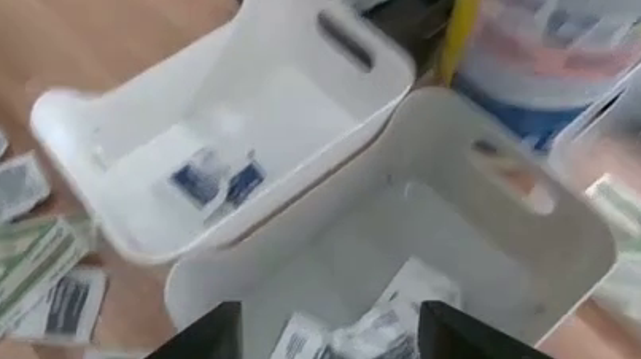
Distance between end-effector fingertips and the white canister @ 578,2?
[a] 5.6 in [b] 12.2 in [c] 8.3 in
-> c
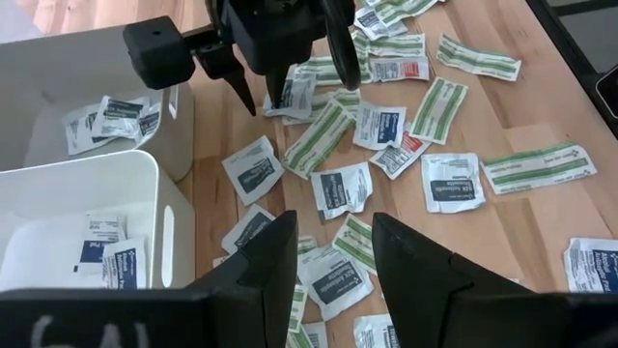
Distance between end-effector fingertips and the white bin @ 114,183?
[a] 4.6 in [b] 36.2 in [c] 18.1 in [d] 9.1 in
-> d
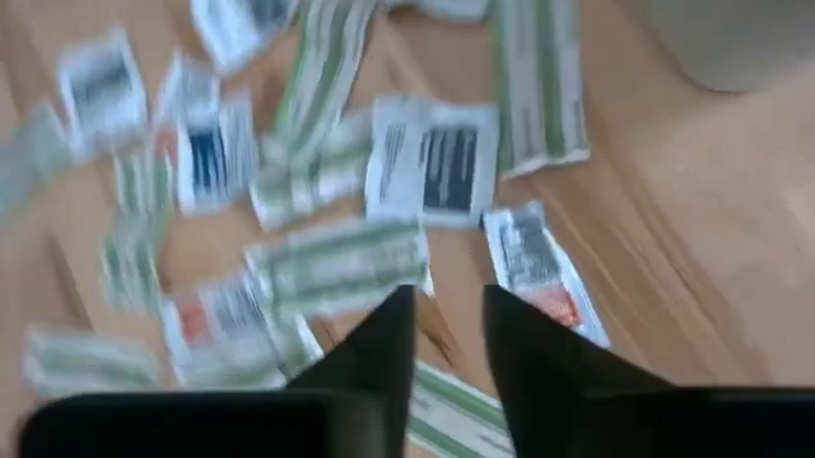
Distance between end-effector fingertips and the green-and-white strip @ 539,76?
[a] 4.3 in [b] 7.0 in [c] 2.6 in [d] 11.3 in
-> a
